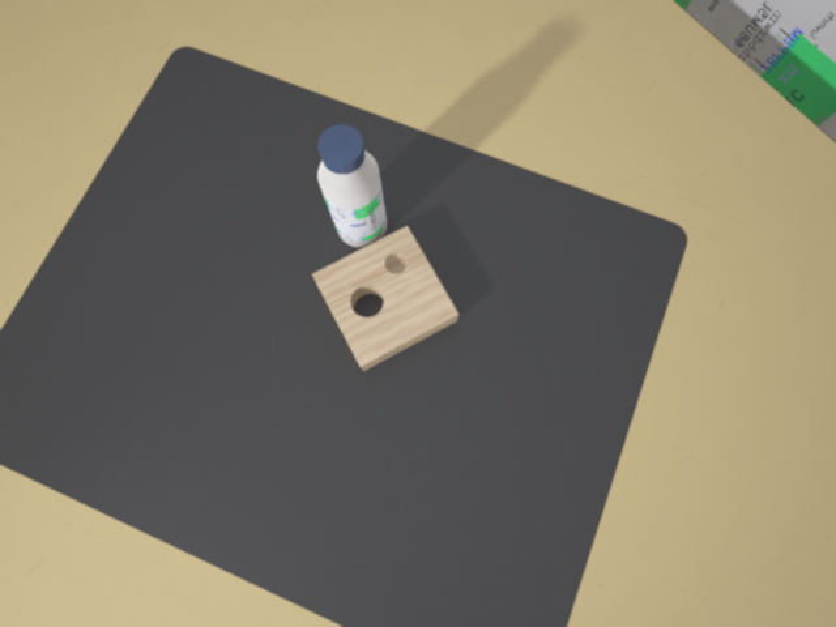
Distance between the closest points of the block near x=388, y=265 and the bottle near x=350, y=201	0.008 m
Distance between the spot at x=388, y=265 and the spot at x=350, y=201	0.081 m
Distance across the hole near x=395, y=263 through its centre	0.018 m
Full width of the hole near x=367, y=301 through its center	0.027 m
